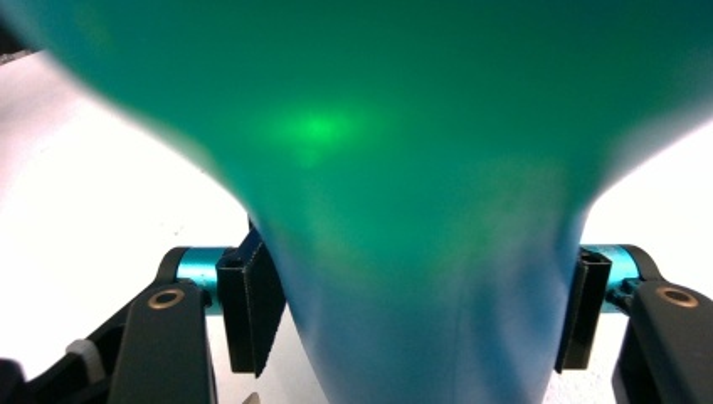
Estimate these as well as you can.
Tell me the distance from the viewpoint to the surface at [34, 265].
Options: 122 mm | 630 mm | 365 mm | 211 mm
211 mm
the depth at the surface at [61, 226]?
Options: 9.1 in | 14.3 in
9.1 in
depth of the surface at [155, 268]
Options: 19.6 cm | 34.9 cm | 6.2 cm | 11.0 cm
19.6 cm
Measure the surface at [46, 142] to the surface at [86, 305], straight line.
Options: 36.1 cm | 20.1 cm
20.1 cm
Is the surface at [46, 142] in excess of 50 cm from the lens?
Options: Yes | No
No
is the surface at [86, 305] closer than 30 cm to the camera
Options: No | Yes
Yes
